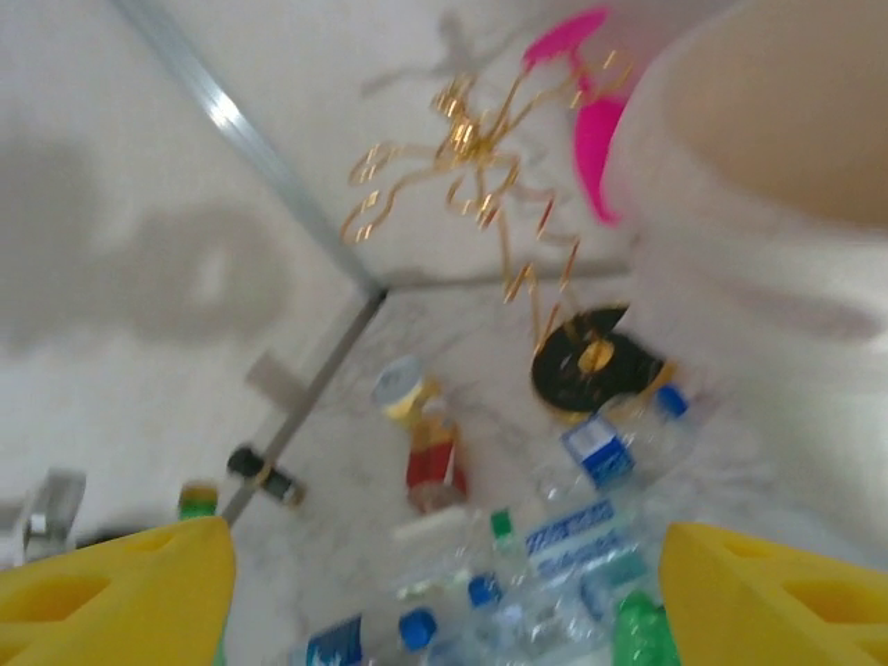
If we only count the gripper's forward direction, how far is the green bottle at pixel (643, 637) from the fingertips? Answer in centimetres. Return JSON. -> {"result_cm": 17.3}
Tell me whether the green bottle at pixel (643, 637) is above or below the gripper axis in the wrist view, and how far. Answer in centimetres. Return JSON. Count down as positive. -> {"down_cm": 25.6}
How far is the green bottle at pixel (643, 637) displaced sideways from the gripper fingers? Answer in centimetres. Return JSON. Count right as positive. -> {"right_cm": 12.9}
